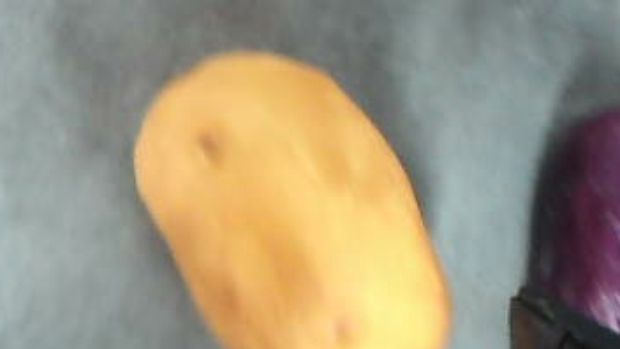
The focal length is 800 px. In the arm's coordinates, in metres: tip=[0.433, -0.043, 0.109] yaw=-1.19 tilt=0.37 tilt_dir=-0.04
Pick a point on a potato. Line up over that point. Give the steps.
Potato: at (289, 238)
Where the gripper would land: (213, 273)
Error right in the image ~ 0.016 m
Error up in the image ~ 0.009 m
Image right, in the arm's axes = (cos(yaw), sin(yaw)) = (cos(-1.19), sin(-1.19)) = (0.372, -0.928)
Image up, in the arm's axes = (-sin(yaw), cos(yaw)) = (0.928, 0.372)
Move = error right * image right + error up * image up = 0.016 * (0.372, -0.928) + 0.009 * (0.928, 0.372) = (0.014, -0.012) m
New position = tip + move = (0.433, -0.043) + (0.014, -0.012) = (0.447, -0.055) m
Distance to move = sqrt(0.014**2 + (-0.012)**2) = 0.018 m
Lined up already (within 0.02 m)? 0.018 < 0.02, so yes
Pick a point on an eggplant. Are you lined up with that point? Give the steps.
Eggplant: at (612, 252)
Where the gripper would land: (213, 273)
Error right in the image ~ 0.105 m
Error up in the image ~ 0.000 m
Image right, in the arm's axes = (cos(yaw), sin(yaw)) = (cos(-1.19), sin(-1.19)) = (0.372, -0.928)
Image up, in the arm's axes = (-sin(yaw), cos(yaw)) = (0.928, 0.372)
Move = error right * image right + error up * image up = 0.105 * (0.372, -0.928) + 0.000 * (0.928, 0.372) = (0.039, -0.097) m
New position = tip + move = (0.433, -0.043) + (0.039, -0.097) = (0.472, -0.140) m
Distance to move = sqrt(0.039**2 + (-0.097)**2) = 0.105 m
Lined up (within 0.02 m)? 0.105 >= 0.02, so no
